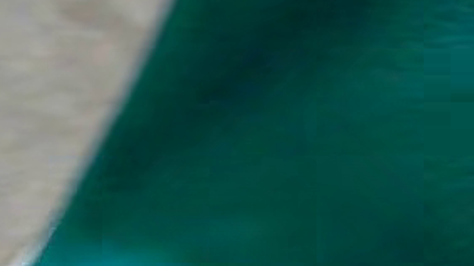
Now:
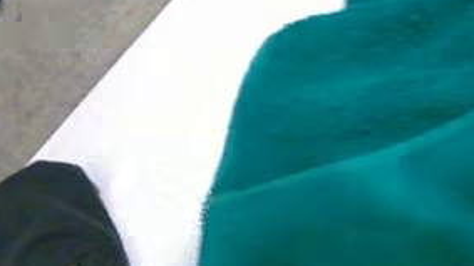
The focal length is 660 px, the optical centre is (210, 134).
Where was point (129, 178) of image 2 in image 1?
out of view
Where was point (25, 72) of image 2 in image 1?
out of view
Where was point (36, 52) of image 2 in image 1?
out of view
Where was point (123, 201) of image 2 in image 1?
out of view
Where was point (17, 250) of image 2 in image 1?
out of view
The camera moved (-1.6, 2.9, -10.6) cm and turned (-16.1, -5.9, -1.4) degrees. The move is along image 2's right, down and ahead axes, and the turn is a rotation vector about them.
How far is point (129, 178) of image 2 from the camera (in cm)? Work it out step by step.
In image 1: out of view, so can't triangulate
Depth by eye ≈ 50.2 cm
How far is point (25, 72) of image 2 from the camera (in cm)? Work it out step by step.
In image 1: out of view, so can't triangulate
Depth by eye ≈ 63.8 cm
